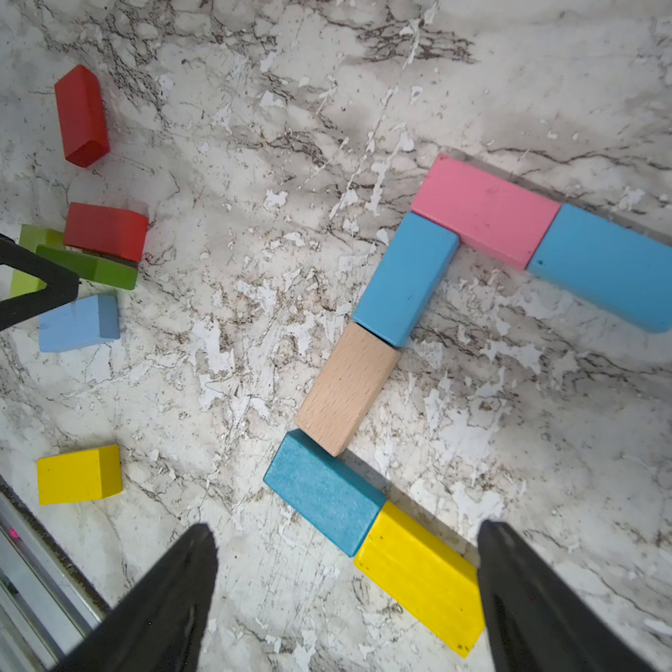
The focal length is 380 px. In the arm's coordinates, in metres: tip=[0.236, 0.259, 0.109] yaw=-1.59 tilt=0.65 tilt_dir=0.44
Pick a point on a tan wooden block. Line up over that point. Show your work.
Tan wooden block: at (359, 365)
Going straight down, the gripper lands at: (405, 463)
Offset right in the image ≈ -0.020 m
Offset up in the image ≈ 0.046 m
Image right, in the arm's axes = (cos(yaw), sin(yaw)) = (cos(-1.59), sin(-1.59)) = (-0.019, -1.000)
Image up, in the arm's axes = (-sin(yaw), cos(yaw)) = (1.000, -0.019)
Move = offset right · image right + offset up · image up = -0.020 · (-0.019, -1.000) + 0.046 · (1.000, -0.019) = (0.046, 0.019) m
Target = tip + move = (0.236, 0.259) + (0.046, 0.019) = (0.282, 0.278) m
Distance to move = √(0.046² + 0.019²) = 0.050 m
Already lined up (within 0.02 m)? 0.050 ≥ 0.02, so no
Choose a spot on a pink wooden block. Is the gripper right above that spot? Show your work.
Pink wooden block: at (501, 218)
Going straight down, the gripper lands at: (405, 463)
Offset right in the image ≈ 0.048 m
Offset up in the image ≈ 0.108 m
Image right, in the arm's axes = (cos(yaw), sin(yaw)) = (cos(-1.59), sin(-1.59)) = (-0.019, -1.000)
Image up, in the arm's axes = (-sin(yaw), cos(yaw)) = (1.000, -0.019)
Move = offset right · image right + offset up · image up = 0.048 · (-0.019, -1.000) + 0.108 · (1.000, -0.019) = (0.107, -0.050) m
Target = tip + move = (0.236, 0.259) + (0.107, -0.050) = (0.343, 0.209) m
Distance to move = √(0.107² + (-0.050)²) = 0.118 m
Lined up (within 0.02 m)? 0.118 ≥ 0.02, so no
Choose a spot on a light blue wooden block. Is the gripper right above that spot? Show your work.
Light blue wooden block: at (613, 267)
Going straight down, the gripper lands at: (405, 463)
Offset right in the image ≈ 0.089 m
Offset up in the image ≈ 0.083 m
Image right, in the arm's axes = (cos(yaw), sin(yaw)) = (cos(-1.59), sin(-1.59)) = (-0.019, -1.000)
Image up, in the arm's axes = (-sin(yaw), cos(yaw)) = (1.000, -0.019)
Move = offset right · image right + offset up · image up = 0.089 · (-0.019, -1.000) + 0.083 · (1.000, -0.019) = (0.081, -0.091) m
Target = tip + move = (0.236, 0.259) + (0.081, -0.091) = (0.317, 0.168) m
Distance to move = √(0.081² + (-0.091)²) = 0.122 m
Lined up (within 0.02 m)? 0.122 ≥ 0.02, so no
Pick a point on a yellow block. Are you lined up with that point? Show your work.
Yellow block: at (430, 579)
Going straight down, the gripper lands at: (405, 463)
Offset right in the image ≈ 0.014 m
Offset up in the image ≈ -0.045 m
Image right, in the arm's axes = (cos(yaw), sin(yaw)) = (cos(-1.59), sin(-1.59)) = (-0.019, -1.000)
Image up, in the arm's axes = (-sin(yaw), cos(yaw)) = (1.000, -0.019)
Move = offset right · image right + offset up · image up = 0.014 · (-0.019, -1.000) + (-0.045) · (1.000, -0.019) = (-0.045, -0.013) m
Target = tip + move = (0.236, 0.259) + (-0.045, -0.013) = (0.191, 0.246) m
Distance to move = √((-0.045)² + (-0.013)²) = 0.047 m
Lined up (within 0.02 m)? 0.047 ≥ 0.02, so no
